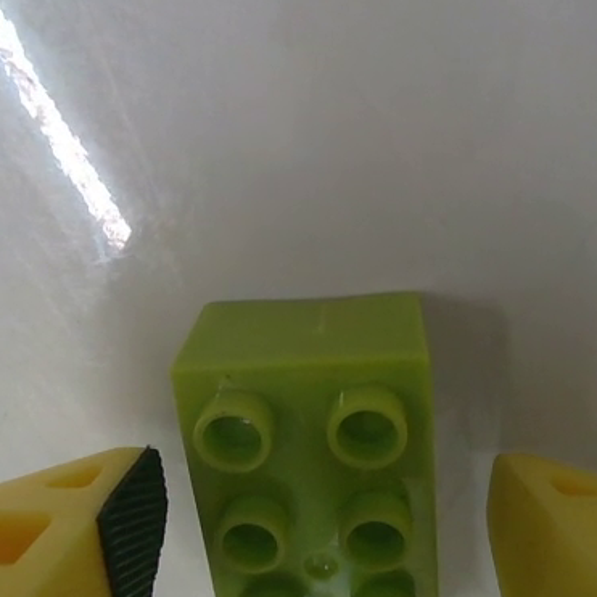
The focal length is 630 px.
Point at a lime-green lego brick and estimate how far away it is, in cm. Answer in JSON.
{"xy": [306, 396], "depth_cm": 7.8}
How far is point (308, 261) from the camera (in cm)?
9.0
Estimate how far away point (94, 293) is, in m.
0.094
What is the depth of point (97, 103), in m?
0.084
